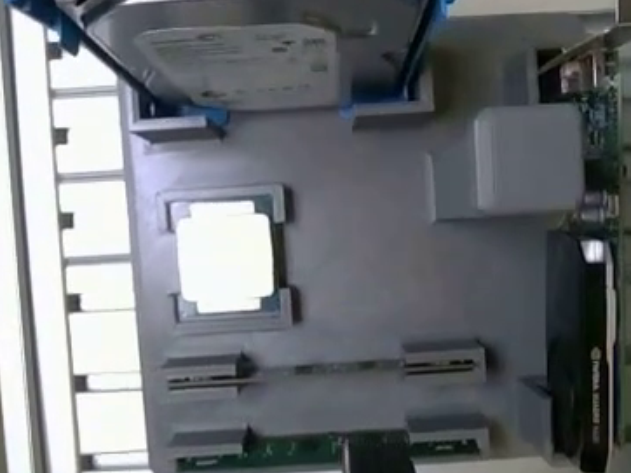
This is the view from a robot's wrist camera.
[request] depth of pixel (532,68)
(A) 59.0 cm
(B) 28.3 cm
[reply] B
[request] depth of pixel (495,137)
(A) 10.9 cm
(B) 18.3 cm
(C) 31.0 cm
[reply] B
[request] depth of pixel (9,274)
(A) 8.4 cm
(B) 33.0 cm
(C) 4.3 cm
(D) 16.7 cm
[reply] B
